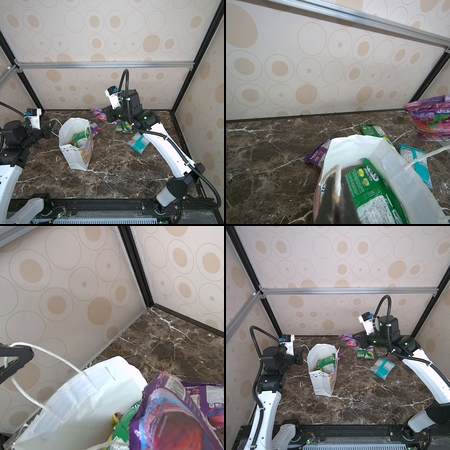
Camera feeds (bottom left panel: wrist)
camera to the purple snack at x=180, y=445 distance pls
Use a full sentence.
From where the picture was taken, the purple snack at x=180, y=445 is about 9.0 cm away.
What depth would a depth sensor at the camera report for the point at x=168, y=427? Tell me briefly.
The scene depth at the point at x=168, y=427 is 9.8 cm.
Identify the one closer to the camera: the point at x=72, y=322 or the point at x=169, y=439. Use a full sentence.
Depth-wise, of the point at x=72, y=322 and the point at x=169, y=439, the nearer is the point at x=169, y=439.
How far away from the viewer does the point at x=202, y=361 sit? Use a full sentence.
From the lens, the point at x=202, y=361 is about 55.0 cm away.
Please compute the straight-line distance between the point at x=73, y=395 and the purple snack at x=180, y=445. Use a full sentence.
The distance of the point at x=73, y=395 from the purple snack at x=180, y=445 is about 29.6 cm.
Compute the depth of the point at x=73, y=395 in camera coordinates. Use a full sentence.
The camera sees the point at x=73, y=395 at a depth of 36.4 cm.
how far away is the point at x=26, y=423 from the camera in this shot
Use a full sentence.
Measured from the camera, the point at x=26, y=423 is 71.1 cm away.
